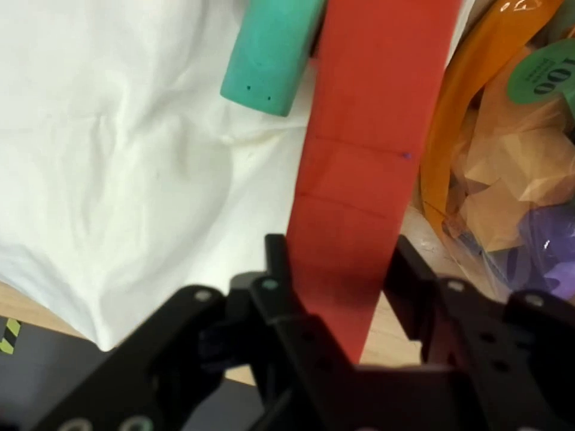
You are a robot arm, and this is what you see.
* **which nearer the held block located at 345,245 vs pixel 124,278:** The held block located at 345,245.
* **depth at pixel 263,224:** 35.2 centimetres.
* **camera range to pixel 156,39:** 26.4 centimetres.
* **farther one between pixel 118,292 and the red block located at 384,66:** Pixel 118,292.
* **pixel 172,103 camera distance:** 28.1 centimetres.
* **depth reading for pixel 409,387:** 9.1 centimetres.
